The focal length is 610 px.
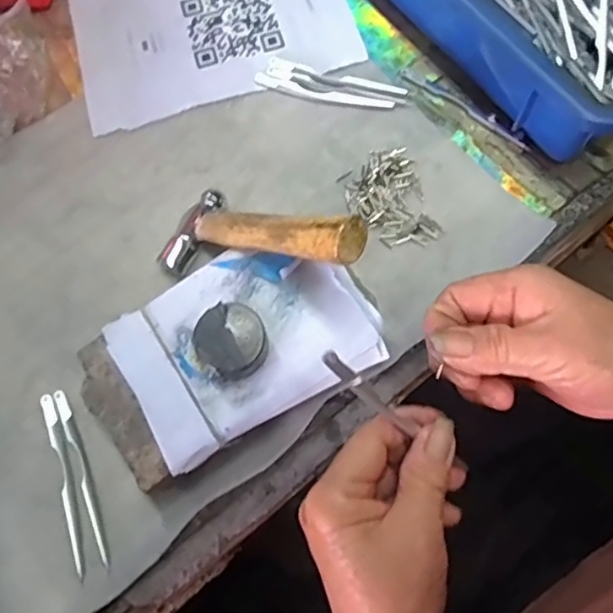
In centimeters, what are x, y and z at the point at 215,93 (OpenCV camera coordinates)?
(-6.6, -15.5, 43.5)

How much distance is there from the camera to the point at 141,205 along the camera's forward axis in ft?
1.368

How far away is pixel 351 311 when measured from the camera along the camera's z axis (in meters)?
0.344

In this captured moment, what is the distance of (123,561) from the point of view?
0.339 m

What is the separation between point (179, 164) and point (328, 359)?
0.222 meters

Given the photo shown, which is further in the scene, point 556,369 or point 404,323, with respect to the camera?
point 404,323

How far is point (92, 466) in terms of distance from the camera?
14.22 inches

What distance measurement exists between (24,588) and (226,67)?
1.181ft

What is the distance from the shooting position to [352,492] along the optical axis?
0.270 meters

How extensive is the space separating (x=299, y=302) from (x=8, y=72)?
0.908ft

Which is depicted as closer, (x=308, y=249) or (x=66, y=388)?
(x=308, y=249)

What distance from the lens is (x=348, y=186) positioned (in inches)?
16.35

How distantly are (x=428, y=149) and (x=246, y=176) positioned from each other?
0.421 feet

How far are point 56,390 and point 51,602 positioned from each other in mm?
117

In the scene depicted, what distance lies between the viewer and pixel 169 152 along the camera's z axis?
425mm

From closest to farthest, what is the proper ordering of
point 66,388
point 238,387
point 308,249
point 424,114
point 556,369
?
point 556,369 < point 308,249 < point 238,387 < point 66,388 < point 424,114

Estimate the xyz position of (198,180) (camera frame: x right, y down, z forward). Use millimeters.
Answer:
(-75, -88, 417)

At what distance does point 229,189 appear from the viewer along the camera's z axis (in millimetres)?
412

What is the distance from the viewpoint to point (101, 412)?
0.335m

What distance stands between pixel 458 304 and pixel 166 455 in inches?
6.66

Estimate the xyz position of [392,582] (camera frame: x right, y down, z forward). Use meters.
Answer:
(0.035, 0.112, 0.255)

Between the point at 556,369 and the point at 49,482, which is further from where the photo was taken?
the point at 49,482

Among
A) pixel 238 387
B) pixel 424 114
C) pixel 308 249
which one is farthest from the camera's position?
pixel 424 114
